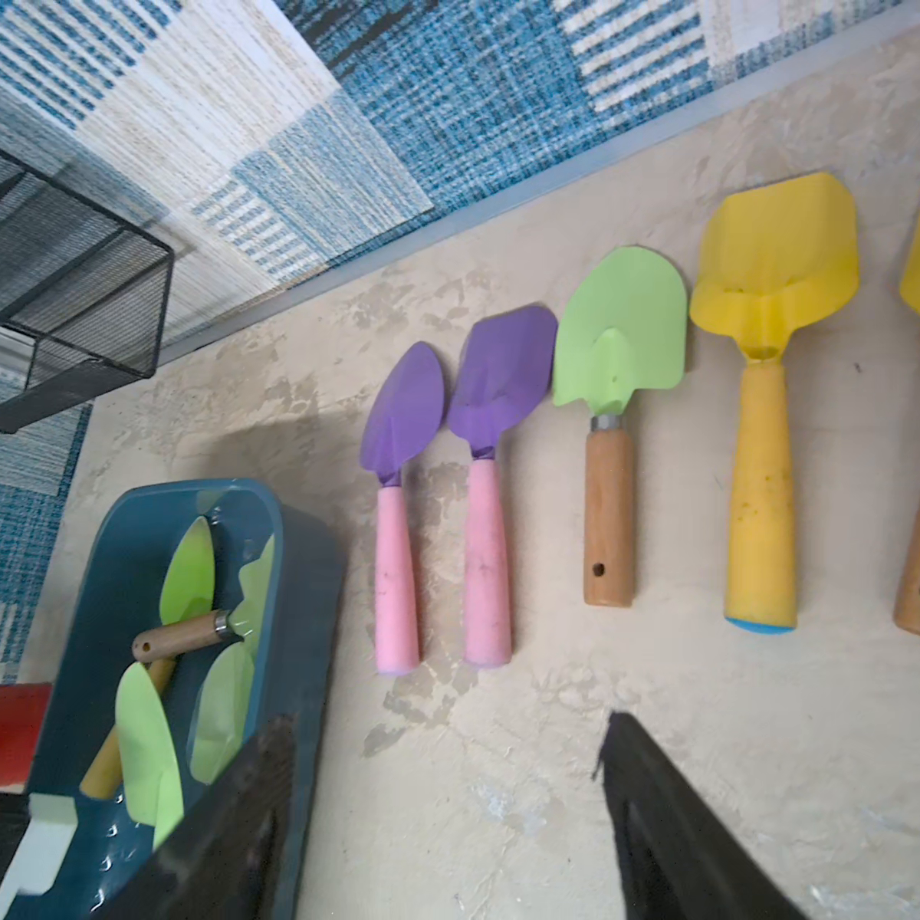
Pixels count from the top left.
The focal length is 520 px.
Aligning with the shovel at (623, 323). Lateral correction? Vertical correction?
a: right: 0.092 metres, then down: 0.023 metres b: left: 0.092 metres, then up: 0.023 metres c: right: 0.092 metres, then up: 0.023 metres d: left: 0.092 metres, then down: 0.023 metres
Answer: c: right: 0.092 metres, then up: 0.023 metres
what's the side-to-side gap from the fingers to the yellow handle at (761, 509)
a: left: 0.124 metres b: right: 0.124 metres
Answer: b: right: 0.124 metres
what is distance of the shovel at (623, 323) to the camera
a: 0.140 metres b: 0.198 metres c: 0.393 metres d: 0.279 metres
Answer: d: 0.279 metres
For this image, determine the depth of the yellow handle at (761, 509).
a: 1.858 metres b: 0.894 metres c: 0.207 metres d: 0.430 metres
Answer: c: 0.207 metres
